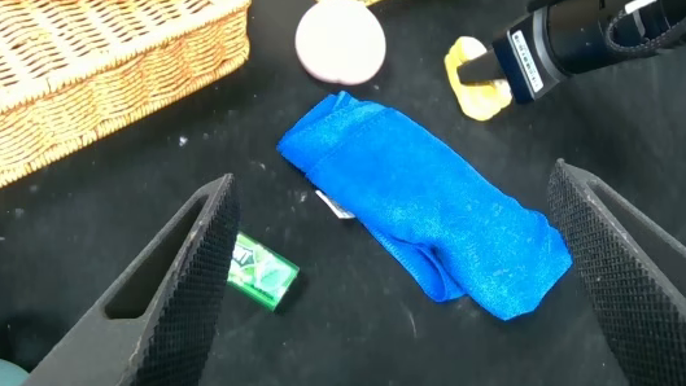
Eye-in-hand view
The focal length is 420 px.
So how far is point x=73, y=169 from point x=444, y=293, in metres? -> Approx. 0.26 m.
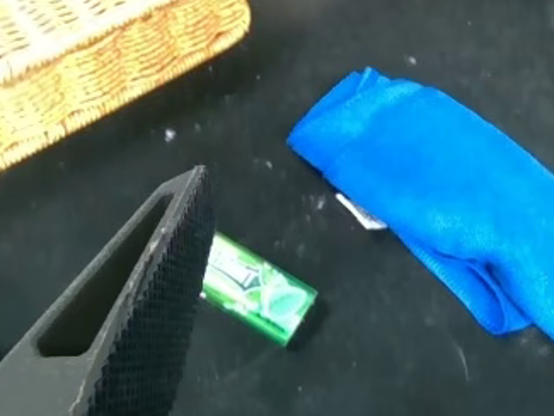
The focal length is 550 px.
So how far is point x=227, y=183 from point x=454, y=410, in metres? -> Approx. 0.17 m.
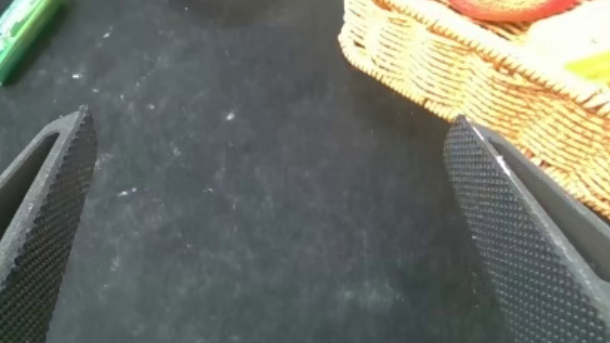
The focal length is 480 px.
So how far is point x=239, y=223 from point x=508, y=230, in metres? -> Approx. 0.16 m.
